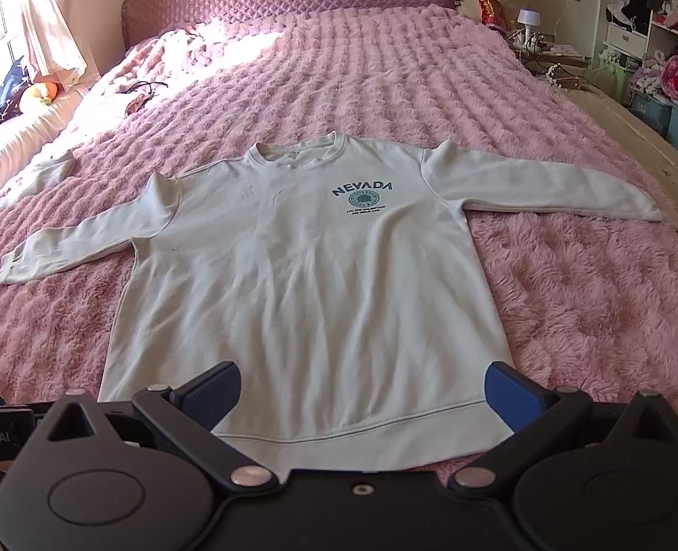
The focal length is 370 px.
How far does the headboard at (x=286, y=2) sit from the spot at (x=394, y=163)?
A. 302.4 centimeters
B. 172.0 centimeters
B. 172.0 centimeters
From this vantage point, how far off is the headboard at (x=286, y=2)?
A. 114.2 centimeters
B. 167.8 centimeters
B. 167.8 centimeters
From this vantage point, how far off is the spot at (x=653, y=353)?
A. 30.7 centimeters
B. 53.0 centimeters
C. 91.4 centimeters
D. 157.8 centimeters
A. 30.7 centimeters
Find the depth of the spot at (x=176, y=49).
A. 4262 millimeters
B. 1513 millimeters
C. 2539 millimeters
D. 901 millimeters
B. 1513 millimeters
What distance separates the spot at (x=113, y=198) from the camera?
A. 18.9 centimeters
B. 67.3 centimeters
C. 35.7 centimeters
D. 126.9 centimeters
B. 67.3 centimeters
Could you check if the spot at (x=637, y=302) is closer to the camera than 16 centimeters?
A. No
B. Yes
A. No
